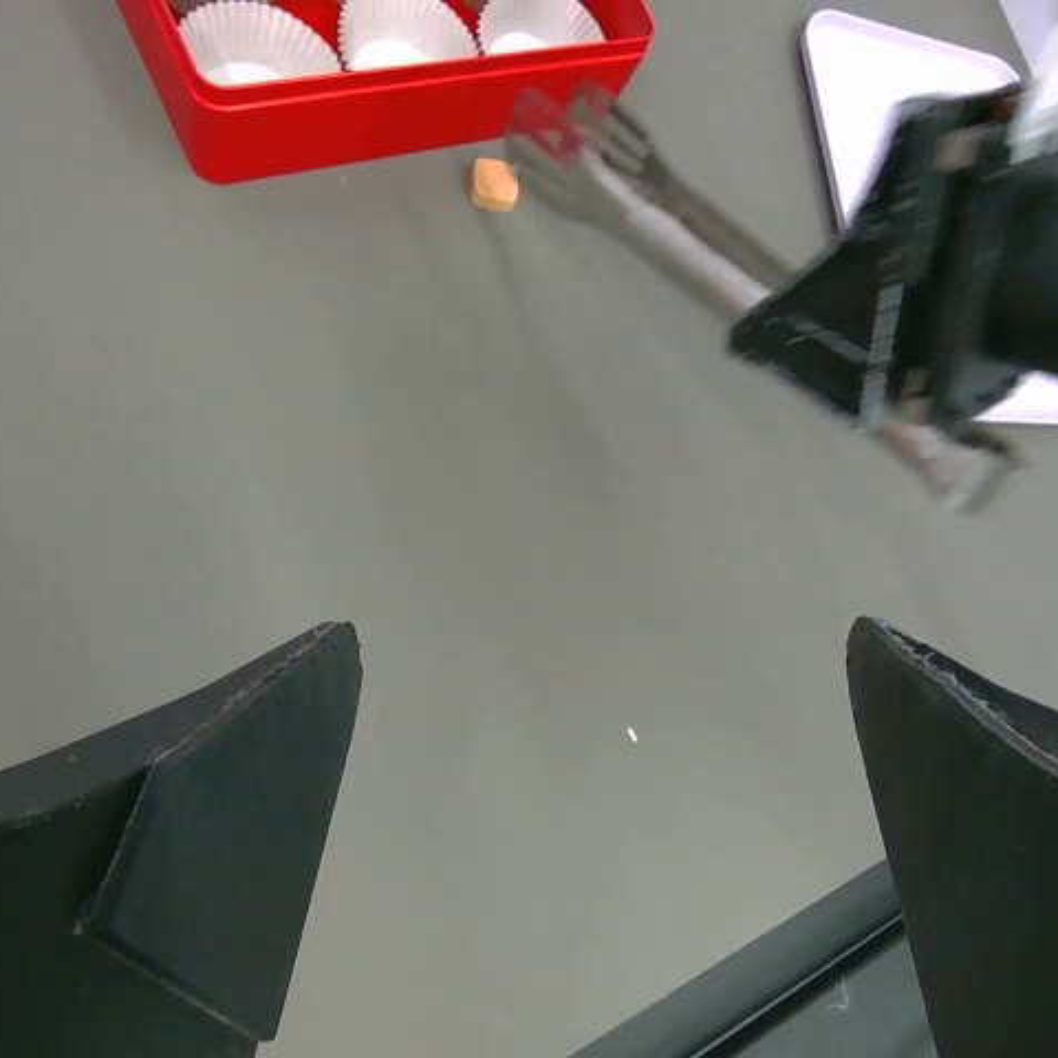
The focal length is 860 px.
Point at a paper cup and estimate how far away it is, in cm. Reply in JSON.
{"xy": [386, 34], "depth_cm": 45.3}
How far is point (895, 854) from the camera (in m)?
0.124
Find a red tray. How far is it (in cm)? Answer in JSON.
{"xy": [283, 126], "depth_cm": 39.1}
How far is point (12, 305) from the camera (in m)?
0.362
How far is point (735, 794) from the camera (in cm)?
44.5
